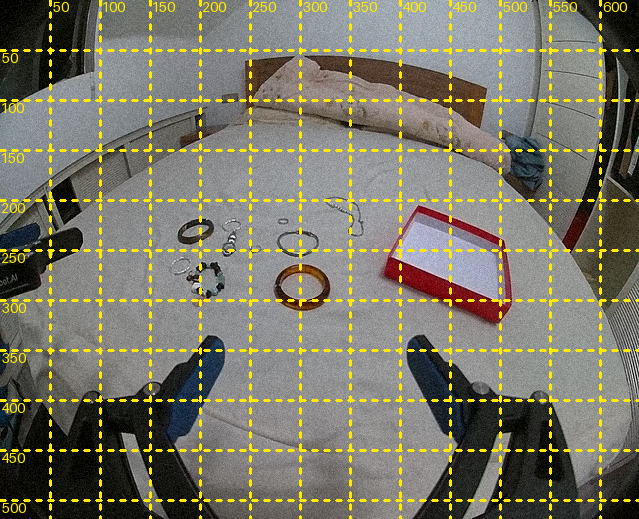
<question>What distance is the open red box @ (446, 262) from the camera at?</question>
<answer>14.7 inches</answer>
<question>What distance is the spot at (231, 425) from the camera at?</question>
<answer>7.5 inches</answer>
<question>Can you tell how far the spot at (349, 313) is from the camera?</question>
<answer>11.8 inches</answer>
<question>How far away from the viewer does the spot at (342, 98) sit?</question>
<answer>45.0 inches</answer>
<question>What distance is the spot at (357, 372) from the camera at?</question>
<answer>9.5 inches</answer>
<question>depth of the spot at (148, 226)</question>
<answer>17.1 inches</answer>
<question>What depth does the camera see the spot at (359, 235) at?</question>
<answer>16.7 inches</answer>
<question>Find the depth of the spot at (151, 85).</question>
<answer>39.6 inches</answer>
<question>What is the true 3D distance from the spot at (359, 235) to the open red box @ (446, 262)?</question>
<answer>6.4 inches</answer>
